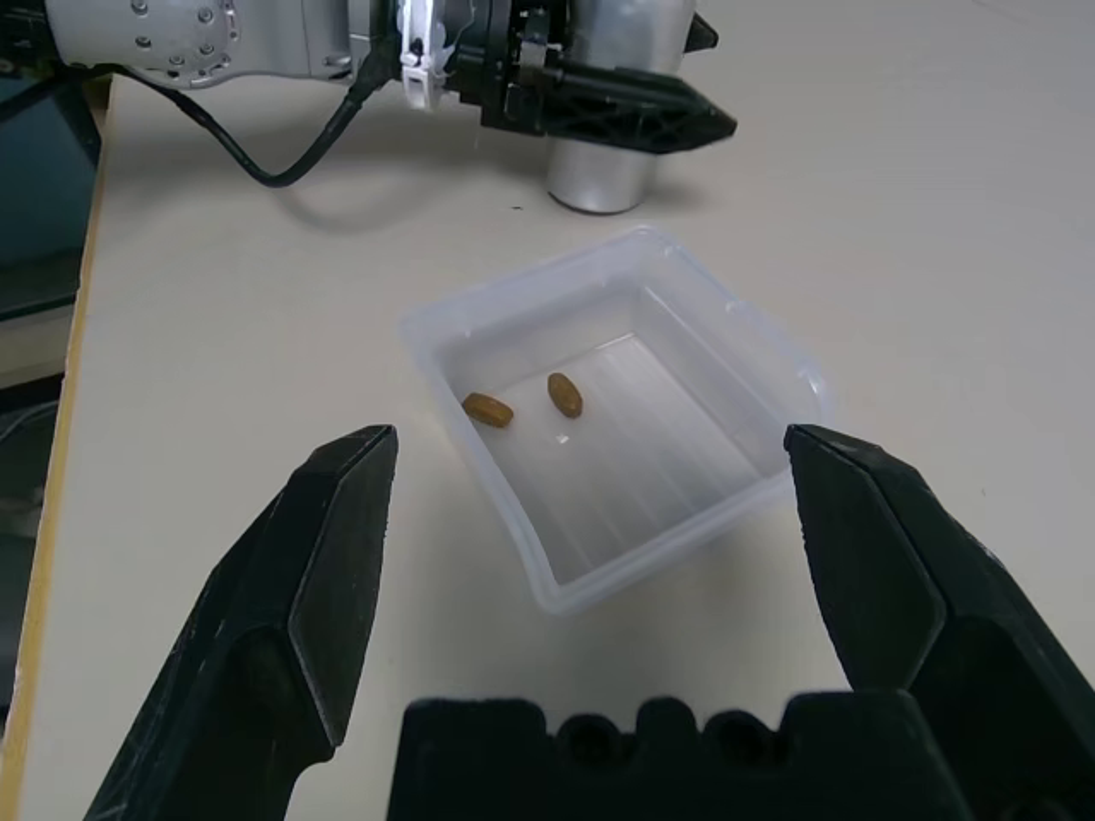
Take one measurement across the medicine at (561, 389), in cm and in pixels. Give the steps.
True size: about 1.7 cm
Edges: (552, 375), (579, 417)
Size in pixels = sqrt((579 - 552)^2 + (417 - 375)^2) = 50 px
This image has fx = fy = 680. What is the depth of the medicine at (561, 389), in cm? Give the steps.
Distance from the camera = focal length * true size / size in pixels = 680 * 1.7 / 50 = 23.1 cm
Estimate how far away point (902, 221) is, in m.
0.301
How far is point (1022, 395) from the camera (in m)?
0.232
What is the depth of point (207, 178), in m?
0.334
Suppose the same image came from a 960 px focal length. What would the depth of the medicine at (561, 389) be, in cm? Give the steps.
Distance from the camera = focal length * true size / size in pixels = 960 * 1.7 / 50 = 32.6 cm
